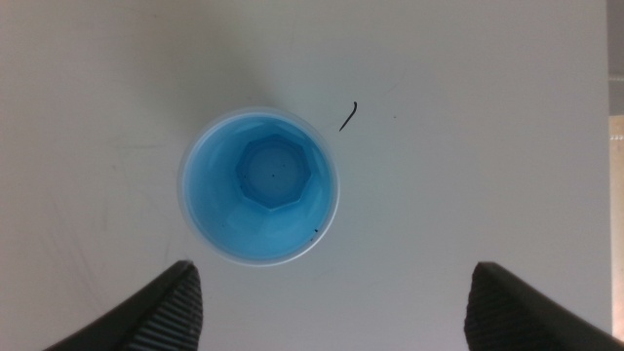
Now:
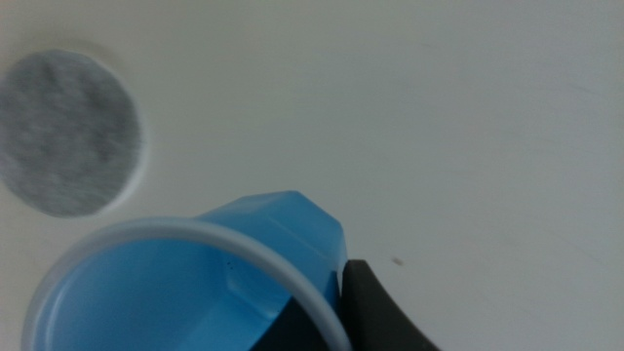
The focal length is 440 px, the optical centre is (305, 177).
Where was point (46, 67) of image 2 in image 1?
out of view
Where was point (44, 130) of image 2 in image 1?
out of view
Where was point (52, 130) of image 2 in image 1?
out of view
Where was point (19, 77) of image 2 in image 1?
out of view
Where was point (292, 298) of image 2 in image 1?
on the gripper
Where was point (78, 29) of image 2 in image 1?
out of view
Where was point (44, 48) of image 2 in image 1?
out of view
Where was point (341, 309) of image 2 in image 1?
on the gripper
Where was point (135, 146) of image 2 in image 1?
out of view
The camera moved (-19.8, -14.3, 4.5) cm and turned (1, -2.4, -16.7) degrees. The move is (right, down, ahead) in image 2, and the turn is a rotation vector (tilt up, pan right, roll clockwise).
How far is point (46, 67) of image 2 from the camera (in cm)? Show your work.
Same point in image 1: out of view, so can't triangulate
Estimated depth ≈ 23.1 cm
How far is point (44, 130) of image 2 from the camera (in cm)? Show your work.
Same point in image 1: out of view, so can't triangulate
Estimated depth ≈ 23.3 cm
